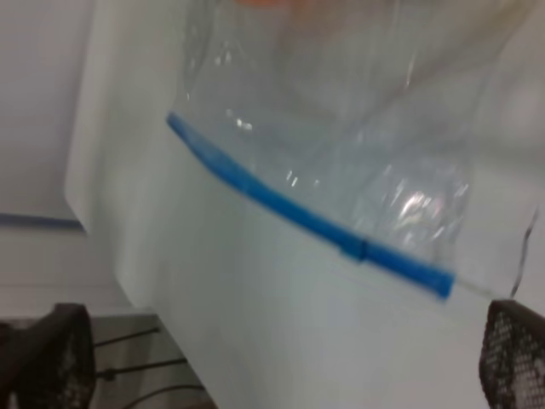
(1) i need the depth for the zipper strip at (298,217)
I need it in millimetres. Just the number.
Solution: 361
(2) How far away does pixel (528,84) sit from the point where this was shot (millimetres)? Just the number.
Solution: 237
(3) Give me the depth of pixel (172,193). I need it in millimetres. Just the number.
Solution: 537
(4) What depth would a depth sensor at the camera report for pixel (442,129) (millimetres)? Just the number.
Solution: 272
